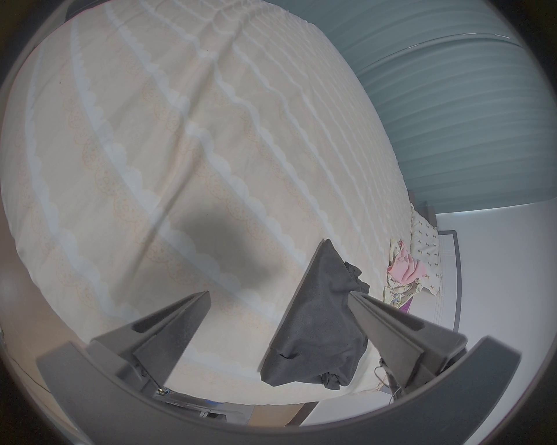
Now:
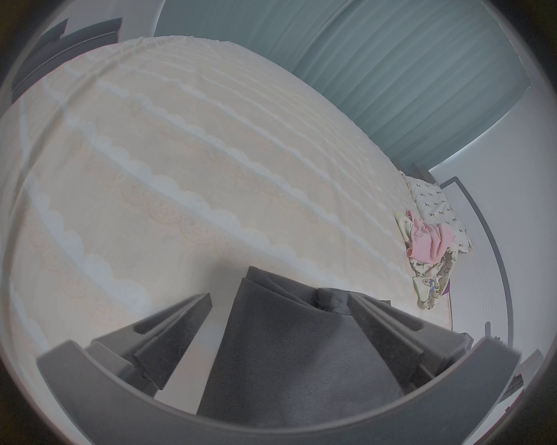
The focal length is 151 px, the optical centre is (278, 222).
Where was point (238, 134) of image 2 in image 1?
[331, 159]
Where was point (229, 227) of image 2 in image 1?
[323, 220]
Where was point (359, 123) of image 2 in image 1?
[396, 147]
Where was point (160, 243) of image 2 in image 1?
[301, 220]
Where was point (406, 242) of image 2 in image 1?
[390, 261]
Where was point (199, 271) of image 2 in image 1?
[311, 237]
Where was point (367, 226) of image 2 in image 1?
[371, 240]
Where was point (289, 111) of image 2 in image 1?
[355, 137]
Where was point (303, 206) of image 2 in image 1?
[349, 217]
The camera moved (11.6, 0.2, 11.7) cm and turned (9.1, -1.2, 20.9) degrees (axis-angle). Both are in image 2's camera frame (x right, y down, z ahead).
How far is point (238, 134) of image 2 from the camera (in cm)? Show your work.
Match in image 1: (331, 159)
Lens distortion: too large to triangulate
Depth by eye ≈ 17.0 cm
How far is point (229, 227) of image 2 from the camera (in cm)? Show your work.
Match in image 1: (323, 220)
Lens distortion: small
Corrected for the turn = (323, 220) rotated by (-9.1, 1.2, -20.9) degrees = (327, 227)
Parallax in x = 327 − 229 = 98 px
Pixels from centre = 327 − 278 = 49 px
Depth = (focal length × move right − pixels from centre × move ahead) / parallax = (151 × 11.6 − 49 × 11.7) / 98 = (1751.6 − 573.3) / 98 = 1178.3 / 98 = 12.0 cm
